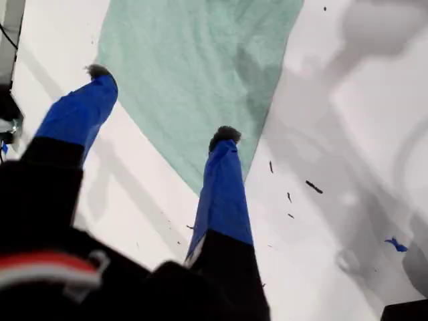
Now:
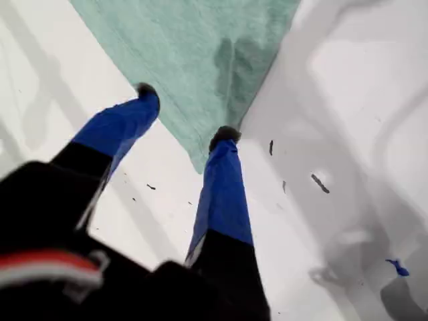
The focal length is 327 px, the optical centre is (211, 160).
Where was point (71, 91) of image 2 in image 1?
[124, 163]
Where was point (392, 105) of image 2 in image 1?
[348, 111]
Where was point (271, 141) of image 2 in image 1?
[270, 160]
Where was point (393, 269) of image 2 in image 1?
[393, 248]
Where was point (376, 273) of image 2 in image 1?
[381, 256]
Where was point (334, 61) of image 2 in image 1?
[300, 92]
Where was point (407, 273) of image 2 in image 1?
[405, 249]
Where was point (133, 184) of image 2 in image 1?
[175, 229]
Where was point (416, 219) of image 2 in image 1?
[395, 196]
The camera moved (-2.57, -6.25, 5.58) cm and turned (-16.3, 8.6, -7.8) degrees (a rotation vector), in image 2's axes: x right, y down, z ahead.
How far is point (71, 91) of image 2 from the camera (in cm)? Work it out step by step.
Same point in image 1: (124, 163)
Lens distortion: small
Without the rotation = (124, 163) rotated by (16.3, -8.6, 7.8) degrees = (70, 48)
Disparity in y = 48 - 91 = -43 px
Pixels from centre = 48 - 160 = -112 px
Depth = (focal length × move down - pixels from centre × move ahead) / disparity = (327 × (-6.25) - (-112) × 5.58) / (-43) = (-2043.75 - (-624.96)) / (-43) = -1418.79 / (-43) = 33.0 cm
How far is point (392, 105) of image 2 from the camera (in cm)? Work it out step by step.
Same point in image 1: (348, 111)
Lens distortion: small
Without the rotation = (348, 111) rotated by (16.3, -8.6, 7.8) degrees = (313, 32)
Disparity in x = 313 - 392 = -79 px
Pixels from centre = 313 - 211 = 102 px
Depth = (focal length × move right - pixels from centre × move ahead) / disparity = (327 × (-2.57) - 102 × 5.58) / (-79) = (-840.39 - 569.16) / (-79) = -1409.55 / (-79) = 17.8 cm
